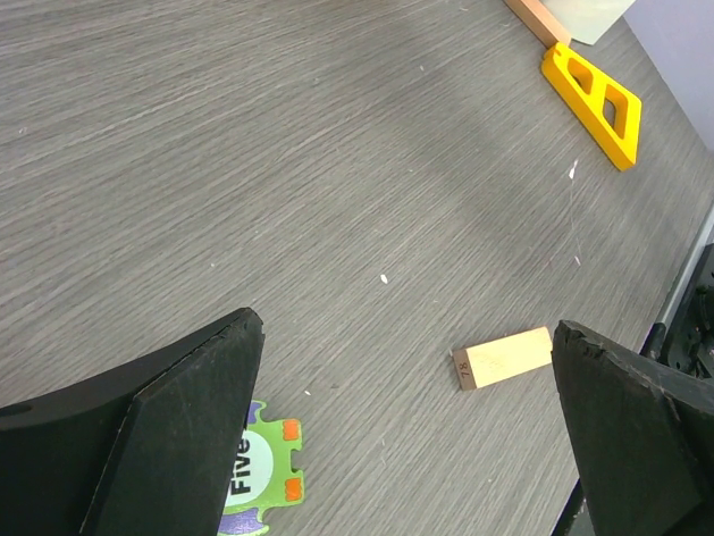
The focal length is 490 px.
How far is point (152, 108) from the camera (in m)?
0.24
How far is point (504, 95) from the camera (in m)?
0.41
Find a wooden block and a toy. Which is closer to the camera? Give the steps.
Wooden block: pixel (505, 358), depth ~ 30.7 cm
Toy: pixel (265, 483), depth ~ 20.5 cm
Compare the depths: 20.5 < 30.7
Closer to the camera: toy
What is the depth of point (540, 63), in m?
0.46
